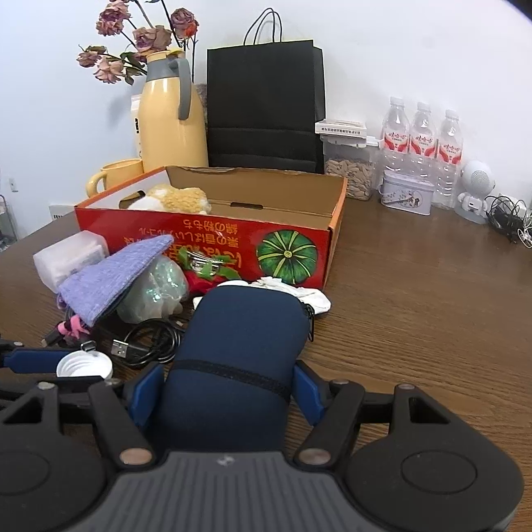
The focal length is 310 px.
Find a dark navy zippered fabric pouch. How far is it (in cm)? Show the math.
Pixel: (238, 348)
Opposite edges: (174, 360), (291, 387)
Span in pixels = sqrt((291 - 174)^2 + (387 - 360)^2) = 120 px
True span ≈ 5.5 cm
Depth = focal length * true span / span in pixels = 310 * 5.5 / 120 = 14.2 cm
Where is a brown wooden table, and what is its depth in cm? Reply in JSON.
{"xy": [431, 311], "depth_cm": 26.3}
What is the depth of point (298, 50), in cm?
44.2
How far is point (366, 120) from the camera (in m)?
0.557
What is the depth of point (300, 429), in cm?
17.8
